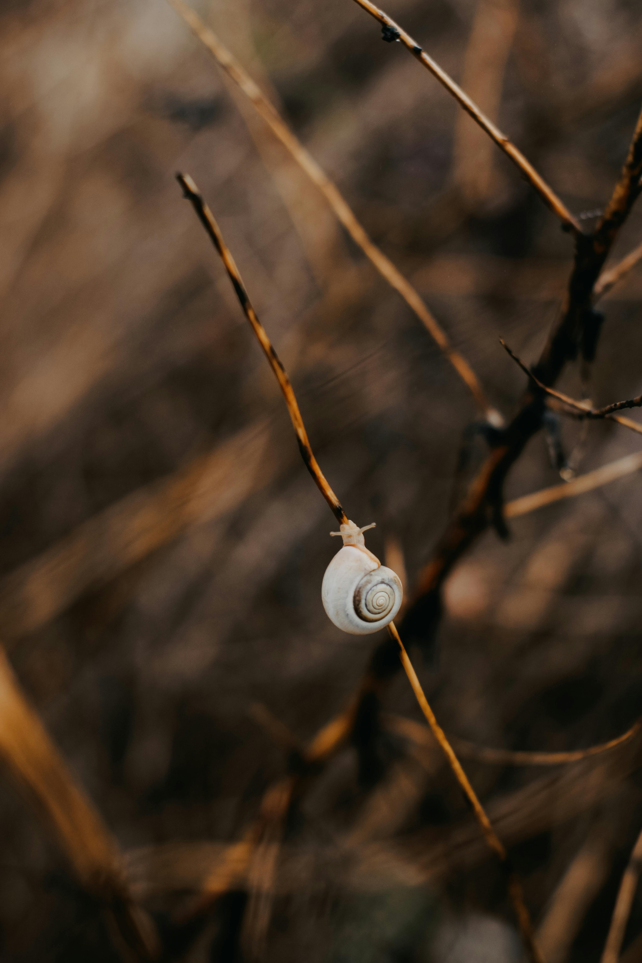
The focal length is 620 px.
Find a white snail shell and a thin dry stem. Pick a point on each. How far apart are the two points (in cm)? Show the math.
White snail shell: at (359, 586), depth ≈ 11.3 cm
Thin dry stem: at (263, 341), depth ≈ 8.9 cm
Offset across the image ≈ 4.2 cm
Depth offset = 11.3 − 8.9 = 2.4 cm
Distance = √(offset across the image² + depth offset²) = √(4.2² + 2.4²) = 4.8 cm
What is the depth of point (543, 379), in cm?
11.4
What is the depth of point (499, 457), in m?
0.13
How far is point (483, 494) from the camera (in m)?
0.13
